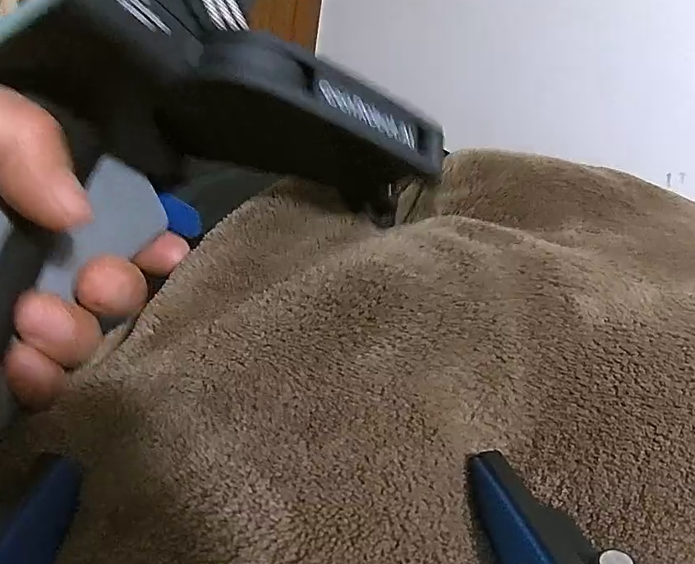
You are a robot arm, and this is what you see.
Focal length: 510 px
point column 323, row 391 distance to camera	10.9 cm
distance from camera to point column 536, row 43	121.8 cm
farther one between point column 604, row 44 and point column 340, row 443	Point column 604, row 44
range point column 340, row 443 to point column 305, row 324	3.0 cm
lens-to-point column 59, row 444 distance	9.8 cm
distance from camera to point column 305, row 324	11.9 cm
